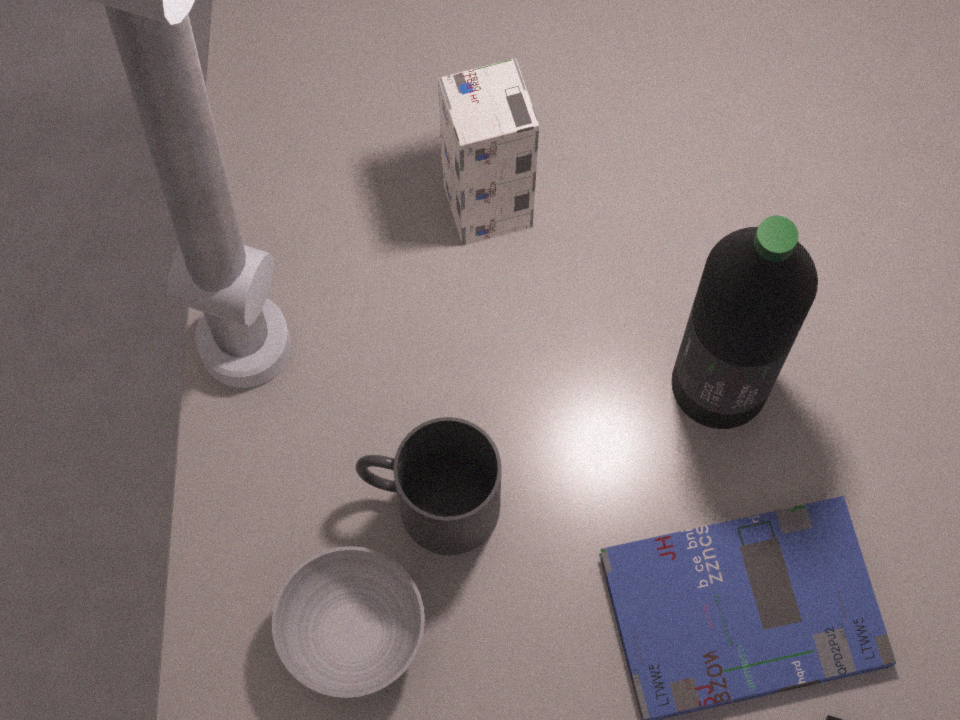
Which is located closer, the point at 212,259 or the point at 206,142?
the point at 206,142

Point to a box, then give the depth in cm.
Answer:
(488, 150), 137.5 cm

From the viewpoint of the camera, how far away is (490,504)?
134.2cm

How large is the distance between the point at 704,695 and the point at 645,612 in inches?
3.30

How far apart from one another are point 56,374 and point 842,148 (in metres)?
1.357

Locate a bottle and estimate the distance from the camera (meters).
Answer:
(743, 323), 1.250 meters

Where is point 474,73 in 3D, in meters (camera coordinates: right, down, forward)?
(-0.005, -0.240, 1.378)

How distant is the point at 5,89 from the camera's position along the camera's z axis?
265.4 centimetres

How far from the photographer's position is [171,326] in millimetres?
2504

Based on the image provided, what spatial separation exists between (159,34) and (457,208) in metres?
0.519

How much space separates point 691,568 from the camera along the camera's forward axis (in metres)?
1.405

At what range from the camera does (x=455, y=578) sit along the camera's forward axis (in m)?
1.419

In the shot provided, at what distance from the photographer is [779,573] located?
1403 millimetres

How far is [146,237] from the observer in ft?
8.393

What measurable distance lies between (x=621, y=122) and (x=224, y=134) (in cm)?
38.1

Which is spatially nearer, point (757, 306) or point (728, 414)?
point (757, 306)

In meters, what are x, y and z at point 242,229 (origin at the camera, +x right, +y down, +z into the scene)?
(-0.223, -0.122, 1.540)

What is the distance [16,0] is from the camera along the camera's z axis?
8.906 feet
